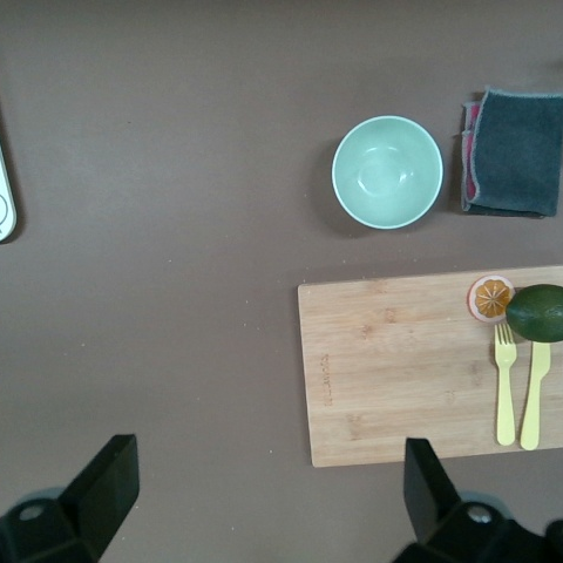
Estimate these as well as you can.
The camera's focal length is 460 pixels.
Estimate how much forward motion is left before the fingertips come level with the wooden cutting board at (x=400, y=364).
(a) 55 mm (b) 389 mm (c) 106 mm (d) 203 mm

b

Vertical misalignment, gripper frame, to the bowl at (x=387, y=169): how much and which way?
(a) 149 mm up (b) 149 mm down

a

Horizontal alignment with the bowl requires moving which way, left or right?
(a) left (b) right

b

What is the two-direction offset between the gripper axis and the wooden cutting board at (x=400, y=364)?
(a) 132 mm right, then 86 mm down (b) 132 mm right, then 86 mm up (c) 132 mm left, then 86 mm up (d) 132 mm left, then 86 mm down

a

